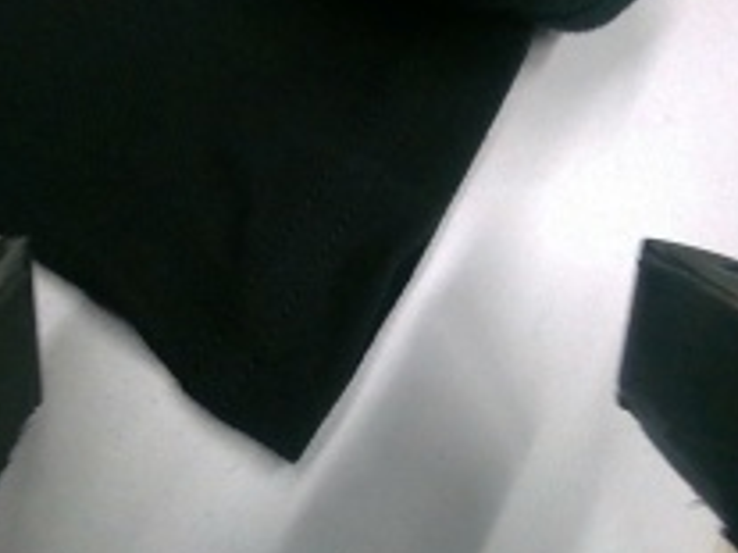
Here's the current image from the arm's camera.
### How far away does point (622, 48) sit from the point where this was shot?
0.167 m

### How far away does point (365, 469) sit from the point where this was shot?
0.116 m

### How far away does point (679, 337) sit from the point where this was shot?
0.092 m

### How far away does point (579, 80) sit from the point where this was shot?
0.159 m

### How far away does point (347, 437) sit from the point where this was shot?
0.117 m

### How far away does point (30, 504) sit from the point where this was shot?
0.099 m

